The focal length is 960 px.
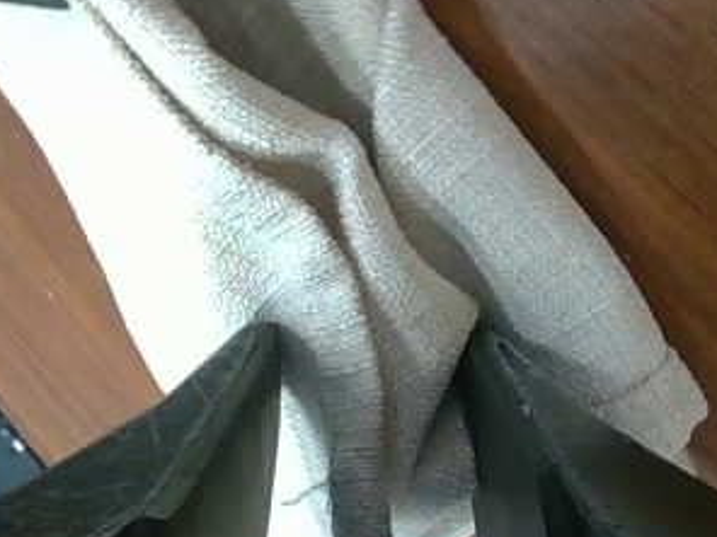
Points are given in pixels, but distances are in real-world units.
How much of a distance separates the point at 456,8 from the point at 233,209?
4.1cm

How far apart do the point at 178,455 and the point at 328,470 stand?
0.050 metres

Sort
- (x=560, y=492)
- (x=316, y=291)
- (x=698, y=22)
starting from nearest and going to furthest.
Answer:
(x=560, y=492) → (x=698, y=22) → (x=316, y=291)

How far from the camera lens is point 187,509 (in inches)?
3.21

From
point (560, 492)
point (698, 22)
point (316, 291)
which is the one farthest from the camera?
point (316, 291)

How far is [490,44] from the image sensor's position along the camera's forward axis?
0.128 m

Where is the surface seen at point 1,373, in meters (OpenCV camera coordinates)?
(-0.113, 0.033, 0.304)

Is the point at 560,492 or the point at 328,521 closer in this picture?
the point at 560,492

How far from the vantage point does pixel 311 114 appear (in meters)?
0.127

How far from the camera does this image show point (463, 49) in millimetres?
131

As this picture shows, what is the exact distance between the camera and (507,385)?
11.4cm

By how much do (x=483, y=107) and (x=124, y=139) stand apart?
0.051 m

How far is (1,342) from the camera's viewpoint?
291 mm

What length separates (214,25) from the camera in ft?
0.459

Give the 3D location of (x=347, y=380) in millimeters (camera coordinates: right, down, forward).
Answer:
(-1, 15, 133)

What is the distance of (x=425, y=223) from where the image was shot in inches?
5.15

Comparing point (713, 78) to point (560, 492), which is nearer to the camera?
point (560, 492)

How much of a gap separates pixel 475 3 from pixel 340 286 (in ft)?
0.138

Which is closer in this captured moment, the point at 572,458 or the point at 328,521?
the point at 572,458

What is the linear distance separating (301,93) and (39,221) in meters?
0.122

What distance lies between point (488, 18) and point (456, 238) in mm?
30

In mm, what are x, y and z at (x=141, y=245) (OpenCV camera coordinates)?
(-33, -4, 148)

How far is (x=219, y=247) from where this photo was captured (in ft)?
0.435
